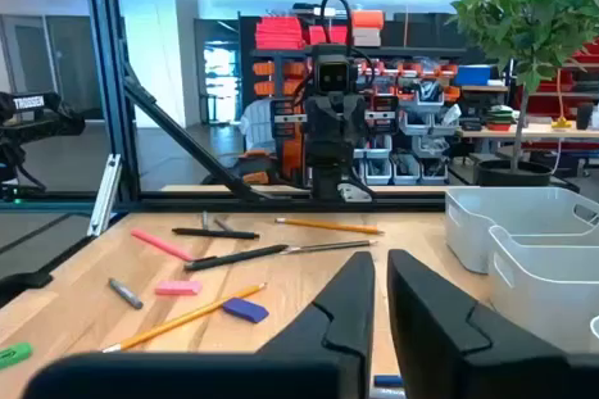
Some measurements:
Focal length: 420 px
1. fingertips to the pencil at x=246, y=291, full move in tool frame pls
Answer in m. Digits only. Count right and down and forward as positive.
[-0.117, 0.220, 0.319]
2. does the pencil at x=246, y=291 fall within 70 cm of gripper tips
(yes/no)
Yes
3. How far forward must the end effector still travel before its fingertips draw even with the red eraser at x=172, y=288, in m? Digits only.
0.325
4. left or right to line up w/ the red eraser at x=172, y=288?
left
